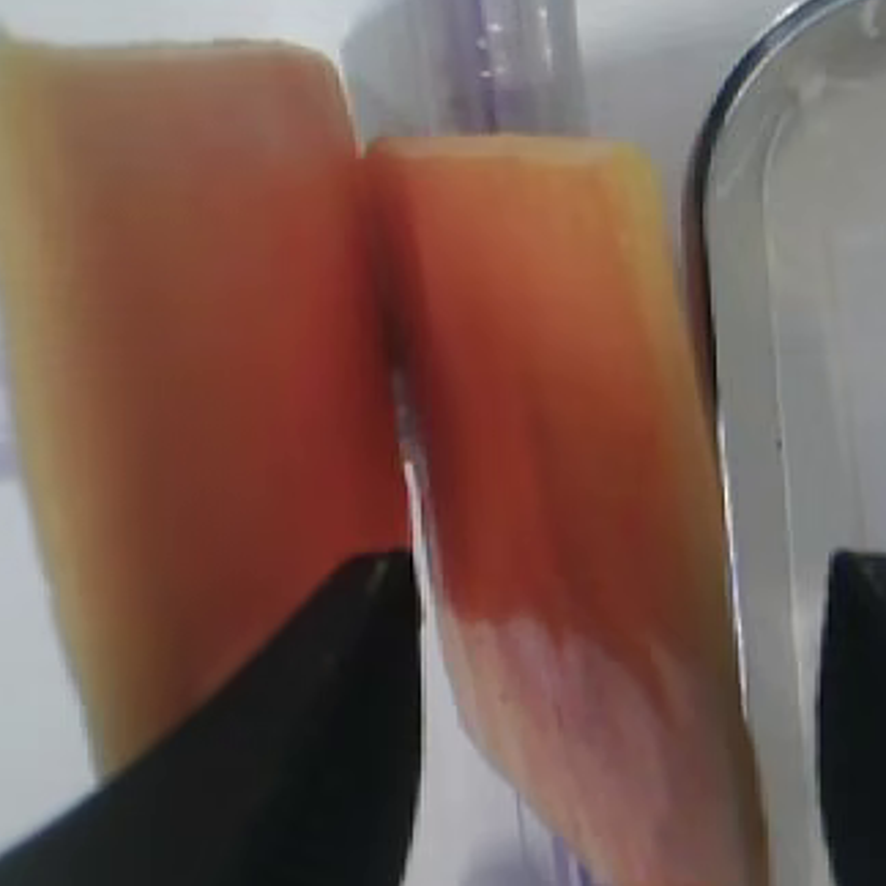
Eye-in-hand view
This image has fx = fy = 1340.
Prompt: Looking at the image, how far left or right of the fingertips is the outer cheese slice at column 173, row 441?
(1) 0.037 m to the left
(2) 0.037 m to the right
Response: (1)

